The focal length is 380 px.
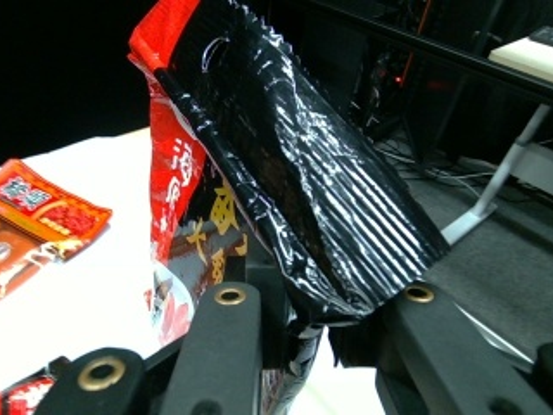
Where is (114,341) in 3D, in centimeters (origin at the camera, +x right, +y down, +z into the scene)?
(-15.9, 13.2, 36.4)

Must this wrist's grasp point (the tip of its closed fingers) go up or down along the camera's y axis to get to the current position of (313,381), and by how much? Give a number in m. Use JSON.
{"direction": "down", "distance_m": 0.160}

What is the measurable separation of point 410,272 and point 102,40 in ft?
4.731

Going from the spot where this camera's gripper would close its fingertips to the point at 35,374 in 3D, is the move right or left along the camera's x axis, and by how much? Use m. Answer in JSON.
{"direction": "left", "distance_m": 0.215}

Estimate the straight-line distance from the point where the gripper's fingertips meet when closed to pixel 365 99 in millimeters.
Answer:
1837

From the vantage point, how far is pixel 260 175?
0.272 feet

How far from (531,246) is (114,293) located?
172.5cm

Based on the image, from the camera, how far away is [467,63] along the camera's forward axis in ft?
3.160

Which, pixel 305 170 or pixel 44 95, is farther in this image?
pixel 44 95

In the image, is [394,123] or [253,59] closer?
[253,59]

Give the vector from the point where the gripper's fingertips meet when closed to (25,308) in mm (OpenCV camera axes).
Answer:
(-264, 97, 264)

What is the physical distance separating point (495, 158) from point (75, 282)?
205.1 cm

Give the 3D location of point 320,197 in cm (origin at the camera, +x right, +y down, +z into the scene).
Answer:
(0.9, -0.2, 7.5)

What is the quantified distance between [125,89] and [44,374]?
4.221ft

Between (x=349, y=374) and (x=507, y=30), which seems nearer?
(x=349, y=374)

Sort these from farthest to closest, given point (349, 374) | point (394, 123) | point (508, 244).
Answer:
point (394, 123)
point (508, 244)
point (349, 374)

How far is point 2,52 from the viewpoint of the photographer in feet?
3.317

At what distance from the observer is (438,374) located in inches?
2.15

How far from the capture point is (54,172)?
1.761ft

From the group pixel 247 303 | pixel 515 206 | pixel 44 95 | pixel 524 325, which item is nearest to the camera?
pixel 247 303

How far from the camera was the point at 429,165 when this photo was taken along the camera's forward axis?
1.945m

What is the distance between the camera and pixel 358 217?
75 millimetres

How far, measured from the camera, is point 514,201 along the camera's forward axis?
6.005ft

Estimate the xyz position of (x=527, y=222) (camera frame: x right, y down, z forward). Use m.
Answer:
(1.139, 0.066, 1.720)

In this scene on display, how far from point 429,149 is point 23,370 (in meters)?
1.690

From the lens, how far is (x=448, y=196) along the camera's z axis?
1.800 metres

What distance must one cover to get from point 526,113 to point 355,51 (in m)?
0.872
